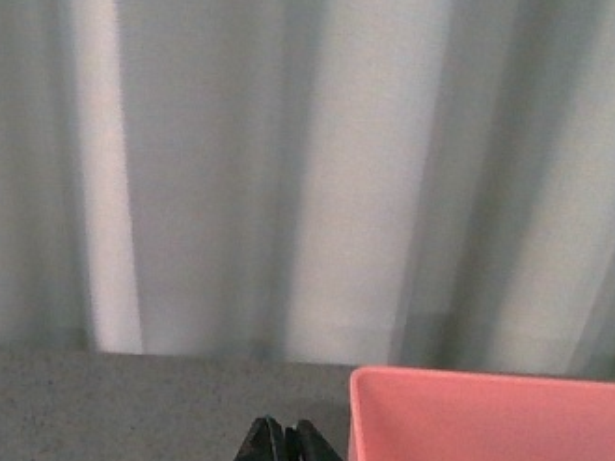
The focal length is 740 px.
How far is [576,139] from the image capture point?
1.709 ft

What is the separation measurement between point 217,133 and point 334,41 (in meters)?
0.101

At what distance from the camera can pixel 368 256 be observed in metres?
0.565

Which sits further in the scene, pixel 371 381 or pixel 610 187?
pixel 610 187

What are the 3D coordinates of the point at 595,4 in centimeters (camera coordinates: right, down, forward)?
(17.4, -13.7, 48.8)

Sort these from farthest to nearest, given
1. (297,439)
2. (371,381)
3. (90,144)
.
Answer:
(90,144) → (371,381) → (297,439)

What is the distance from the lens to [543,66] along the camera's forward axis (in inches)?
20.75

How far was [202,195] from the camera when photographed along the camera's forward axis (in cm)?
54.0

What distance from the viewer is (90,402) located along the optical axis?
537 millimetres

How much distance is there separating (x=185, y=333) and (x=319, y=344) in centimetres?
11.0

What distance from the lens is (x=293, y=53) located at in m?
0.503

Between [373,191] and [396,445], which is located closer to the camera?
[396,445]

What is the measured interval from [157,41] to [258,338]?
265 mm

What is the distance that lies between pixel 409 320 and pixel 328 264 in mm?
104

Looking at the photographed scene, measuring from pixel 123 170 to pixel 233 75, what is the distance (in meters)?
0.100

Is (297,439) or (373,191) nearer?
(297,439)

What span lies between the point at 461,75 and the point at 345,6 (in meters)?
0.098

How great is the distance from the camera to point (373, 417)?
0.457 metres

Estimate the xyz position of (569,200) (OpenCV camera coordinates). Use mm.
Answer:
(178, -20, 540)

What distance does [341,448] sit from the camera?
0.526 meters

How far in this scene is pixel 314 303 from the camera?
1.930ft

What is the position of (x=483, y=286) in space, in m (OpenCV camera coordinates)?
(0.140, 0.046, 0.620)

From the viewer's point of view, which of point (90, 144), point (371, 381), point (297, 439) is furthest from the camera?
point (90, 144)
